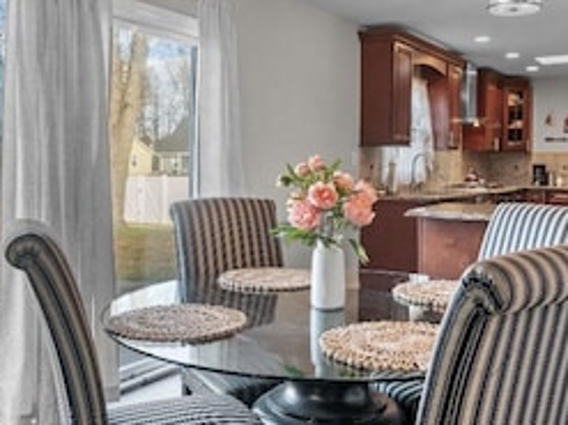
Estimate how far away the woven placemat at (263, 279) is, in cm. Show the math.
Endpoints: (217, 280), (310, 280)
True span ≈ 35.0 cm
Apparent span = 310 - 217 = 93 px
Focal length ≈ 740 px
Depth = focal length * true span / apparent span = 740 * 35.0 / 93 = 278.5 cm
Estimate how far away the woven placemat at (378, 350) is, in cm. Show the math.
Endpoints: (318, 343), (435, 346)
True span ≈ 30.1 cm
Apparent span = sqrt((435 - 318)^2 + (346 - 343)^2) = 117 px
Depth = focal length * true span / apparent span = 740 * 30.1 / 117 = 190.4 cm
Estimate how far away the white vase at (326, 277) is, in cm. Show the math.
Endpoints: (330, 245), (328, 311)
True span ≈ 21.3 cm
Apparent span = sqrt((330 - 328)^2 + (311 - 245)^2) = 66 px
Depth = focal length * true span / apparent span = 740 * 21.3 / 66 = 238.8 cm
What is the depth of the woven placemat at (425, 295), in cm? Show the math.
Endpoints: (391, 290), (453, 295)
True span ≈ 21.2 cm
Apparent span = sqrt((453 - 391)^2 + (295 - 290)^2) = 62 px
Depth = focal length * true span / apparent span = 740 * 21.2 / 62 = 253.0 cm
